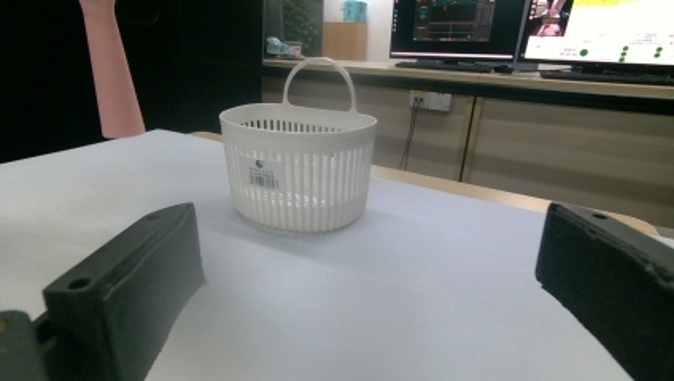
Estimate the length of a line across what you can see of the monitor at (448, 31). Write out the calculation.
Actual size ≈ 59.0 cm
Edge pixels: (391, 31), (519, 31)
Size in the image = 519 − 391 = 128 px
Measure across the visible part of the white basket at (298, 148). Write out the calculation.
Actual size ≈ 14.3 cm
Edge pixels: (226, 158), (373, 136)
Size in the image = √((373 − 226)² + (158 − 136)²) = 149 px
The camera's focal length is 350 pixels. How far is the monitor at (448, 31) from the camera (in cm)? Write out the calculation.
Distance from the camera = focal length × actual size ÷ size in the image = 350 × 59.0 ÷ 128 = 161.3 cm
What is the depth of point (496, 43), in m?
1.56
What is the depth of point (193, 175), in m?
0.46
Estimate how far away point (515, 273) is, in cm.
28.2
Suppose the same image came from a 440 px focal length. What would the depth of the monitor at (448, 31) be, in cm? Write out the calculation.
Distance from the camera = focal length × actual size ÷ size in the image = 440 × 59.0 ÷ 128 = 202.8 cm
